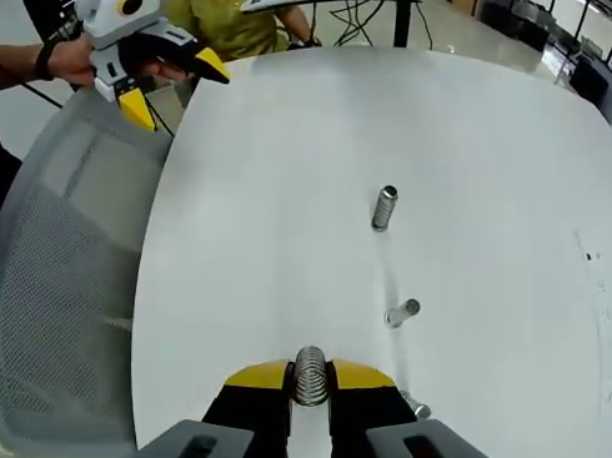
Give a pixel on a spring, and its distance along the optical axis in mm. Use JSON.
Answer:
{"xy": [310, 376], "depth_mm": 101}

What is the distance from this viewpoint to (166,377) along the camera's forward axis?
0.661ft

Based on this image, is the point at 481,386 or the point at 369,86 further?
the point at 369,86

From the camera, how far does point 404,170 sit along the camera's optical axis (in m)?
0.285

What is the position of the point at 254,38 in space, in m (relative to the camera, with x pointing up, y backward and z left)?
(0.703, -0.771, 0.186)

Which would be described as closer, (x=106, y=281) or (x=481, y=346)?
(x=481, y=346)

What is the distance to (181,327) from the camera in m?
0.225

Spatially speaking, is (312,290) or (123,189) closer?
(312,290)

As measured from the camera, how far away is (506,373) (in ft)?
0.561

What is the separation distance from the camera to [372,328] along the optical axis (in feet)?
0.691

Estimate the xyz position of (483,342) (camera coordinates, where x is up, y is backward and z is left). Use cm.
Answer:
(-10.3, -19.0, -16.8)

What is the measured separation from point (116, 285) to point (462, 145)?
0.505 meters

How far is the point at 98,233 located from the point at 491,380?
0.485m

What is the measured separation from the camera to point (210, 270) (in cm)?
25.0

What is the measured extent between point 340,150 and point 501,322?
261 mm

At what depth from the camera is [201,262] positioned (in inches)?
10.01

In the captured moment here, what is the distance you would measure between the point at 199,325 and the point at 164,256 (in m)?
0.091

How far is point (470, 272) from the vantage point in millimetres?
223
